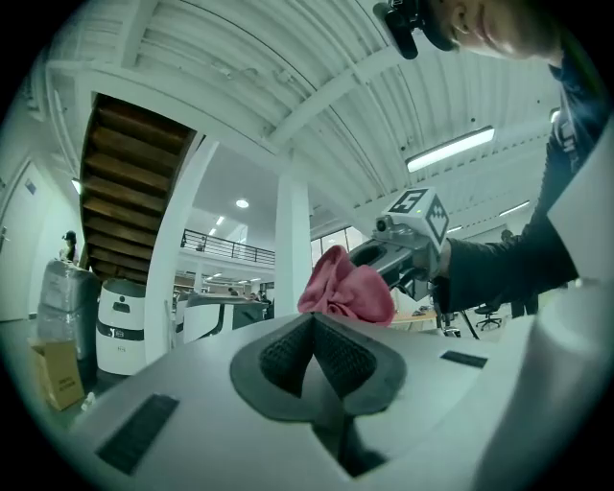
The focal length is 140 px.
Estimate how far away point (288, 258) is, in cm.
115.7
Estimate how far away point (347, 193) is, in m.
2.394
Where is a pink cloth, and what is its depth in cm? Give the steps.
Location: (342, 289)
Opposite edges: (311, 277), (388, 290)
Apparent size = sqrt((388 - 311)^2 + (290 - 277)^2) = 78 px
Actual size: about 9.4 cm
Depth = focal length * actual size / apparent size = 140 * 9.4 / 78 = 16.9 cm
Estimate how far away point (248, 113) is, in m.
1.106
